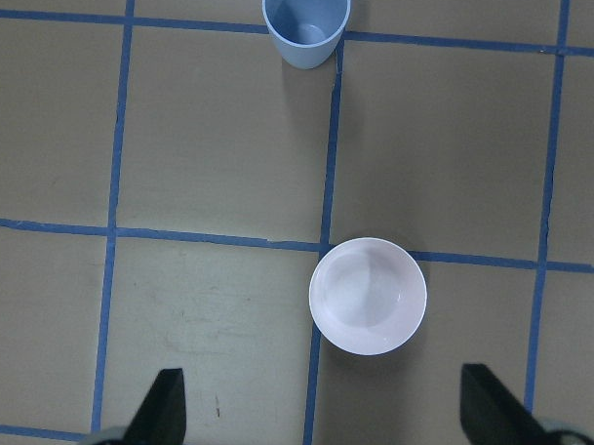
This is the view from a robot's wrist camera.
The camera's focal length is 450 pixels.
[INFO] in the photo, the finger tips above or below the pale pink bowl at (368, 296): below
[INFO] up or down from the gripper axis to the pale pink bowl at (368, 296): down
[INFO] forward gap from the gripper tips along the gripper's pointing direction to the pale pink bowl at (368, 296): 33.1 cm
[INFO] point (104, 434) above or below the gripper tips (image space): below
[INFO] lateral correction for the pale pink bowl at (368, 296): right by 7.9 cm
